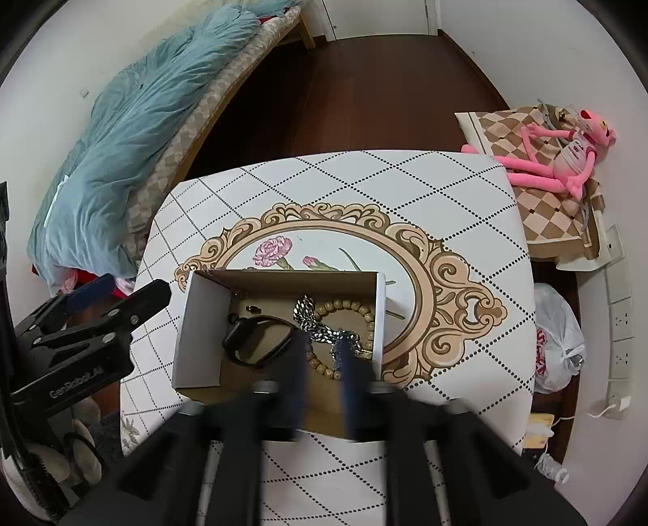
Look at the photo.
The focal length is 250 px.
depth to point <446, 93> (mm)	882
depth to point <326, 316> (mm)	241
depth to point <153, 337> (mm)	298
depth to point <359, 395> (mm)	81
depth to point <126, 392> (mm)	283
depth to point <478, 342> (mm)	194
